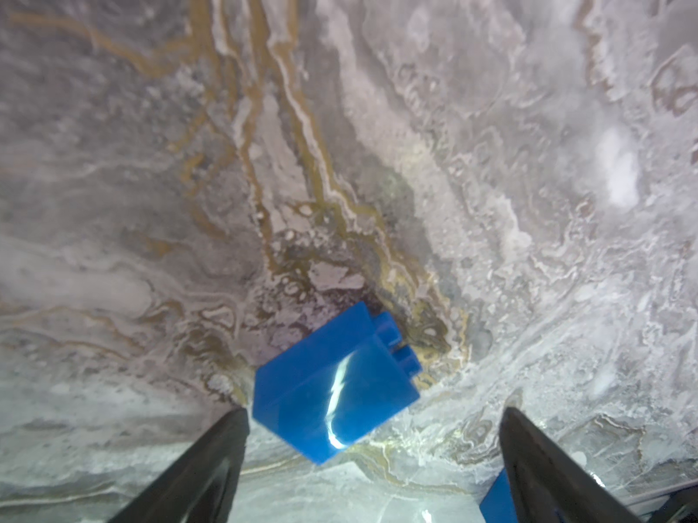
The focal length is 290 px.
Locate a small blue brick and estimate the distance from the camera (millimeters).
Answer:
[334,385], 80 millimeters

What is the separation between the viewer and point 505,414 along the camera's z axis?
8.8 cm

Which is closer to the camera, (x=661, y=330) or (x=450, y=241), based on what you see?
(x=450, y=241)

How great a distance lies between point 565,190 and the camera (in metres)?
0.086

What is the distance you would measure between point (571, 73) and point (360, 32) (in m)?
0.057

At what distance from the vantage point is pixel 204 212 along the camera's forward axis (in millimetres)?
70

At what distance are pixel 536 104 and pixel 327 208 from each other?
61 mm

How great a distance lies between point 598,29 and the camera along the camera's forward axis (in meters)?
0.067

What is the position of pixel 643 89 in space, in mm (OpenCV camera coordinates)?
(85, -46, 77)

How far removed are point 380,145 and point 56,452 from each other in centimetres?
12.0

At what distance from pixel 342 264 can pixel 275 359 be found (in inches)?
1.36

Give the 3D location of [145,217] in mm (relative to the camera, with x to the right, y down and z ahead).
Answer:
(-44, -9, 68)

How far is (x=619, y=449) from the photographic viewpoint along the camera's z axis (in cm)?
18.7

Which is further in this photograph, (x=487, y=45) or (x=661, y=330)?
(x=661, y=330)

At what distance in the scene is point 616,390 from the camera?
150 mm

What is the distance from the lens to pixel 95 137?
0.060m

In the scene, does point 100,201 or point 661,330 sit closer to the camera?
point 100,201

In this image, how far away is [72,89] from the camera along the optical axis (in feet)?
0.185
